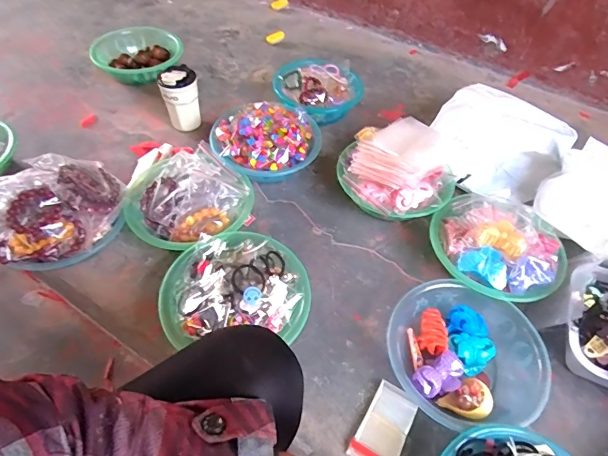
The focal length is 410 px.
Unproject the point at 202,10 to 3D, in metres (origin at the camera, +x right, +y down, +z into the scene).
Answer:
(-0.350, -0.752, 1.418)

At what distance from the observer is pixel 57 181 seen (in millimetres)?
743

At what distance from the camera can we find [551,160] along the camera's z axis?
3.083 ft

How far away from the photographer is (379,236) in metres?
0.829

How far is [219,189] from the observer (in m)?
0.799

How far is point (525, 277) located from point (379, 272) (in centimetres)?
24.4

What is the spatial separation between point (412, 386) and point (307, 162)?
0.480 meters

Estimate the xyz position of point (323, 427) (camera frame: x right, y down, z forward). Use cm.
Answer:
(3.0, 30.0, 61.7)

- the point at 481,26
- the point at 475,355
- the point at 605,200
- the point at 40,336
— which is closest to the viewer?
the point at 475,355

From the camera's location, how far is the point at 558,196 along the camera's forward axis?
0.833 m

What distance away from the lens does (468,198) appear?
0.808 m

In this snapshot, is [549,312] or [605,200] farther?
[605,200]

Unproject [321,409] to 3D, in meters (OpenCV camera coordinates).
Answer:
(0.028, 0.281, 0.637)

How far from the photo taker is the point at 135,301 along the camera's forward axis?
2.368 feet

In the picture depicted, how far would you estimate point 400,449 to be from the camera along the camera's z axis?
1.958 ft

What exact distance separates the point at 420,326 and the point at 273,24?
3.734ft

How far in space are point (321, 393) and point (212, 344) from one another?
296 mm

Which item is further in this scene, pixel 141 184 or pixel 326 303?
pixel 141 184

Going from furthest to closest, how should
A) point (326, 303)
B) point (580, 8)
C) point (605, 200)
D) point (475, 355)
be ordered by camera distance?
1. point (580, 8)
2. point (605, 200)
3. point (326, 303)
4. point (475, 355)

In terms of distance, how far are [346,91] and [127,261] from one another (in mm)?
646

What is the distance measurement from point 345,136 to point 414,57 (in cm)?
47.2

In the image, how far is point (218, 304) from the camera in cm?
64.3

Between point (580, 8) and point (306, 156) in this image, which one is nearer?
point (306, 156)
